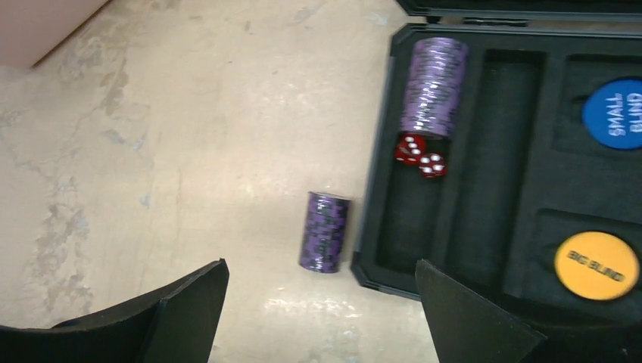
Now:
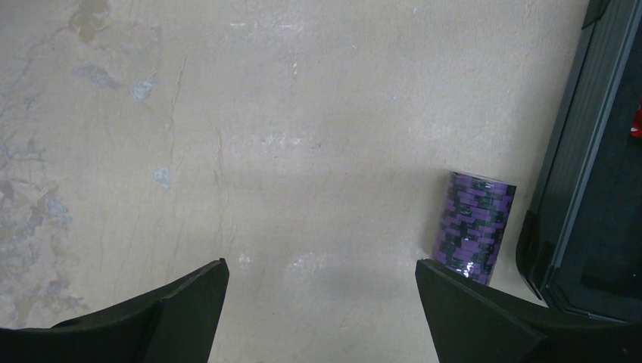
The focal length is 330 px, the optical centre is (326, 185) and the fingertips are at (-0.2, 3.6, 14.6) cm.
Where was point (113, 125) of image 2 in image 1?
[118, 166]
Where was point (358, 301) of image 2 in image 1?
[265, 290]
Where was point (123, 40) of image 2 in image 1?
[128, 113]
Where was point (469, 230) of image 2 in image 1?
[312, 230]
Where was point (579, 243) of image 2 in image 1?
[370, 235]
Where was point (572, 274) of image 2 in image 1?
[368, 257]
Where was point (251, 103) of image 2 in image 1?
[199, 150]
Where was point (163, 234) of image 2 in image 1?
[143, 240]
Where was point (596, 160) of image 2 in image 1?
[374, 179]
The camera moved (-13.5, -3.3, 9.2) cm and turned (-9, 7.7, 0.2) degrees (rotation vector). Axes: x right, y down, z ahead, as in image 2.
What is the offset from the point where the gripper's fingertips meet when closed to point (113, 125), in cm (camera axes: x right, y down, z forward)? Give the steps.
Match in image 1: (118, 166)
Lens distortion: small
Corrected for the turn = (118, 166) rotated by (9, -7.7, -0.2) degrees = (44, 109)
Parallax in x = 44 - 113 = -69 px
Pixels from centre = 44 - 326 = -282 px
Depth = (focal length * move right - pixels from centre * move ahead) / parallax = (330 * (-13.5) - (-282) * 9.2) / (-69) = (-4455 - (-2594.4)) / (-69) = -1860.6 / (-69) = 27.0 cm
Right of the camera ~ -17.7 cm
Down from the camera ~ -5.0 cm
From the fingertips = (right, down, depth) - fingertips = (-17.7, -5.0, 27.0) - (-0.2, 3.6, 14.6) = (-17.5, -8.6, 12.4) cm
Would closing now pinch that exact spot? no
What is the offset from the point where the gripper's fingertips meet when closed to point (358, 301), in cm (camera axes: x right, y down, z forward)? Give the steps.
Match in image 1: (265, 290)
Lens distortion: small
Corrected for the turn = (265, 290) rotated by (9, -7.7, -0.2) degrees = (221, 238)
Parallax in x = 221 - 358 = -137 px
Pixels from centre = 221 - 326 = -105 px
Depth = (focal length * move right - pixels from centre * move ahead) / parallax = (330 * (-13.5) - (-105) * 9.2) / (-137) = (-4455 - (-966)) / (-137) = -3489 / (-137) = 25.5 cm
Right of the camera = (x - centre x) * depth / focal length = (358 - 326) * 25.5 / 330 = 2.5 cm
Down from the camera = (y - centre y) * depth / focal length = (301 - 185) * 25.5 / 330 = 9.0 cm
From the fingertips = (right, down, depth) - fingertips = (2.5, 9.0, 25.5) - (-0.2, 3.6, 14.6) = (2.7, 5.4, 10.9) cm
Would closing now pinch that exact spot? no
